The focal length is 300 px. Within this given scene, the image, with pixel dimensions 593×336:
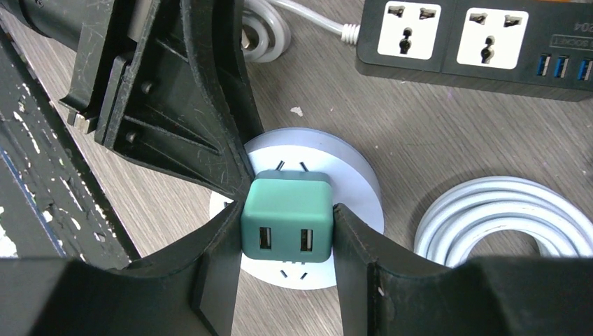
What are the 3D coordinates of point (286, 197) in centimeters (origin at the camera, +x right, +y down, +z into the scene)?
(-0.3, 1.2, 13.5)

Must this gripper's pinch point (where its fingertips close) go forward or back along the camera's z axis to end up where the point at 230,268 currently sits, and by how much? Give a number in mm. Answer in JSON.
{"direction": "back", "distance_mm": 39}

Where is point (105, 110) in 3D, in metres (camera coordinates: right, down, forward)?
(-0.087, -0.028, 0.139)

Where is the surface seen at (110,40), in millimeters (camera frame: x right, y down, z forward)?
(-77, -55, 126)

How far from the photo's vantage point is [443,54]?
7.45 inches

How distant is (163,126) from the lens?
15.1cm

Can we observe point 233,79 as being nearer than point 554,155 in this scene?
Yes

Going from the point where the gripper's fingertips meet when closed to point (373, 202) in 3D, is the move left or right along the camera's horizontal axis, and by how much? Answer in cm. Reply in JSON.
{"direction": "right", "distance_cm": 4.7}

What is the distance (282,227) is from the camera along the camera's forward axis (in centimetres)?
12.4

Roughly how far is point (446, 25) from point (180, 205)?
9.52 inches

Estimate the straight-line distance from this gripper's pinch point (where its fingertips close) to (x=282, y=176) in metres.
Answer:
0.018

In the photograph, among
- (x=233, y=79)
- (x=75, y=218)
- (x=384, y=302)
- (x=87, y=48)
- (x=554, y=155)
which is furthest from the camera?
(x=75, y=218)

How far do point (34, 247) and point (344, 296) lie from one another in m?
0.329

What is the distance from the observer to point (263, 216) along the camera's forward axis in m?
0.124

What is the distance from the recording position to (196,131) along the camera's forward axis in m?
0.156

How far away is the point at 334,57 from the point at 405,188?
11.4 cm

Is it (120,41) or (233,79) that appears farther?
(233,79)

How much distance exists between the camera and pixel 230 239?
11.0 cm

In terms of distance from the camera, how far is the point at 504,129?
211 millimetres

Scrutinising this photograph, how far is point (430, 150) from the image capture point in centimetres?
22.2

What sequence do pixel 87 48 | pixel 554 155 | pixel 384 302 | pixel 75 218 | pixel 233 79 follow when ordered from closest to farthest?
pixel 384 302 → pixel 87 48 → pixel 233 79 → pixel 554 155 → pixel 75 218

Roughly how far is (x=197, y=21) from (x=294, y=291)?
0.206 metres

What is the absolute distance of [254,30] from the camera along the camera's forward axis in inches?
8.25

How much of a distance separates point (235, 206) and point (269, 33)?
0.433 ft

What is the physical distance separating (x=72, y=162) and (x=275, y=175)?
9.42 inches

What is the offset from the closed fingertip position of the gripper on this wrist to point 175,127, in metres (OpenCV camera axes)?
(-0.057, -0.040, 0.005)

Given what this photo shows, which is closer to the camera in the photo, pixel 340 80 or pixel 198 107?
pixel 198 107
